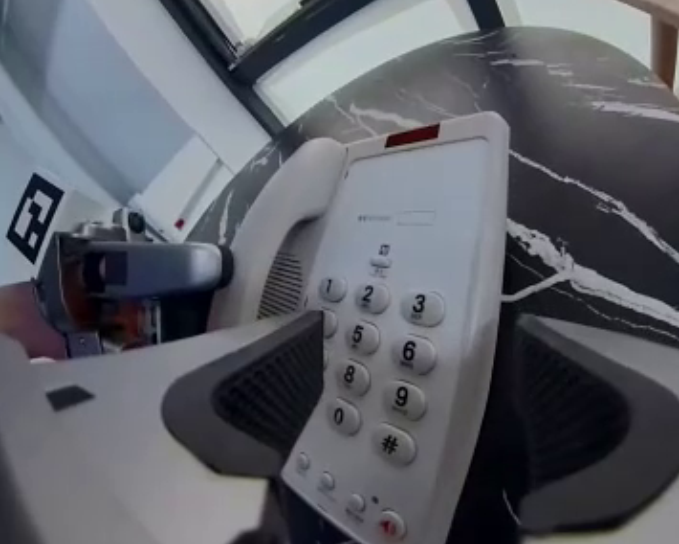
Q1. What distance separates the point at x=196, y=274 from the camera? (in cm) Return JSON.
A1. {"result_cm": 15.4}

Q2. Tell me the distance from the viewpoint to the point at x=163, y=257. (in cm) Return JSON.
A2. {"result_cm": 14.8}

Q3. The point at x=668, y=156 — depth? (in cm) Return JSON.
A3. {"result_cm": 9.1}

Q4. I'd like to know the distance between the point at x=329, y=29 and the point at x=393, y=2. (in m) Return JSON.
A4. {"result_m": 0.232}

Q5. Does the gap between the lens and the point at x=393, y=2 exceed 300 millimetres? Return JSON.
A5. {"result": true}

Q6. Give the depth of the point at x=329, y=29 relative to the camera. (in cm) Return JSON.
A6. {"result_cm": 73.3}

